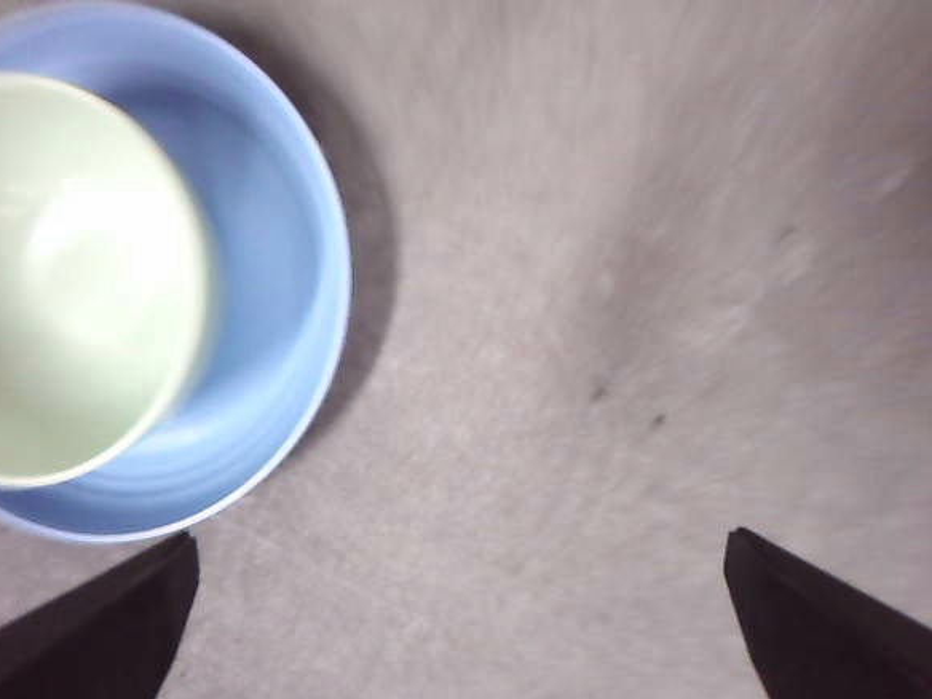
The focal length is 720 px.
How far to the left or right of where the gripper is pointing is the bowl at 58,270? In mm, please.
163 millimeters left
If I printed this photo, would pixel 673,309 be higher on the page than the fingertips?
yes
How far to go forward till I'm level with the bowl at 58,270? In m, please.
0.185 meters
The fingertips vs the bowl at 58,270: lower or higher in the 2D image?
lower
